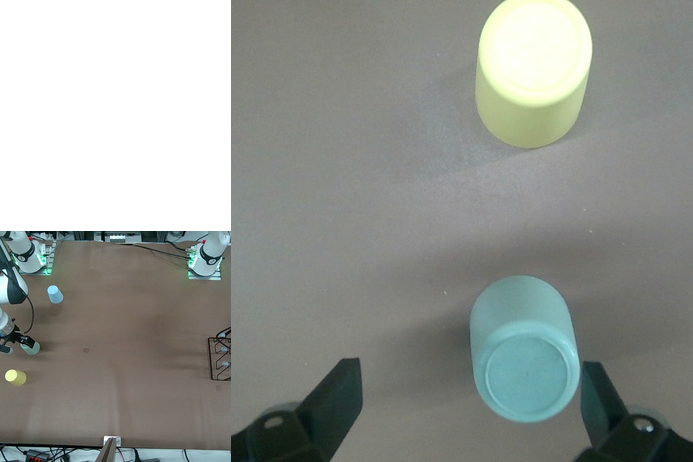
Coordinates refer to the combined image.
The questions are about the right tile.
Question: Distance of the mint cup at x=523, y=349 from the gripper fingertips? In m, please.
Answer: 0.036

